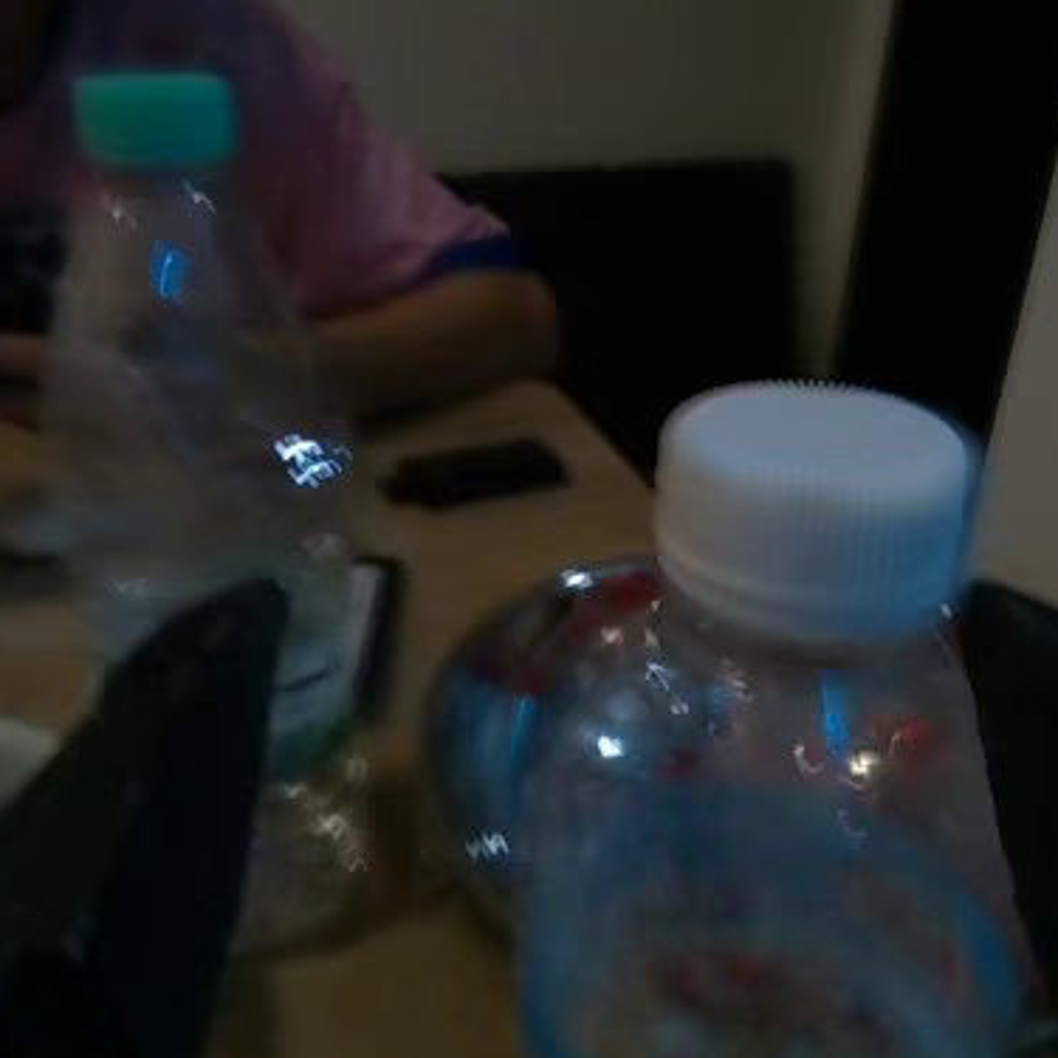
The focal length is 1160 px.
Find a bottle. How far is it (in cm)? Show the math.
Location: (201, 458)
Opposite edges: (67, 526), (344, 488)
Size in pixels = √((344 − 67)² + (526 − 488)²) = 280 px
Actual size ≈ 6.0 cm
Distance from the camera = focal length × actual size ÷ size in pixels = 1160 × 6.0 ÷ 280 = 24.9 cm
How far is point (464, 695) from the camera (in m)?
0.32
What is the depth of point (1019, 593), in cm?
9.6
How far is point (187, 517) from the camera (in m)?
0.25
